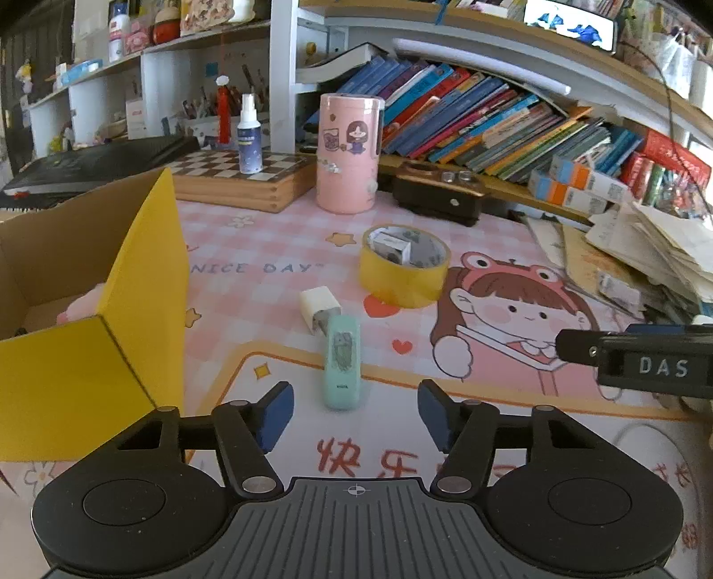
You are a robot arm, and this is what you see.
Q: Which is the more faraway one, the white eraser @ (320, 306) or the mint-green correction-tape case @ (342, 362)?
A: I think the white eraser.
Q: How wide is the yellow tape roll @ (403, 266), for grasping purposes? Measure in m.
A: I'd say 0.083 m.
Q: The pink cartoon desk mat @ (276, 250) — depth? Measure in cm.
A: I'd say 36.9 cm.
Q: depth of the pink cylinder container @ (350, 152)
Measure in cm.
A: 39.3 cm, roughly.
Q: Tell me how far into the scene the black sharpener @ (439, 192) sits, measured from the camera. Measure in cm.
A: Looks like 44.1 cm.
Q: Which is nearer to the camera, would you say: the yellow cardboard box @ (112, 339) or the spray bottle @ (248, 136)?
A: It's the yellow cardboard box.
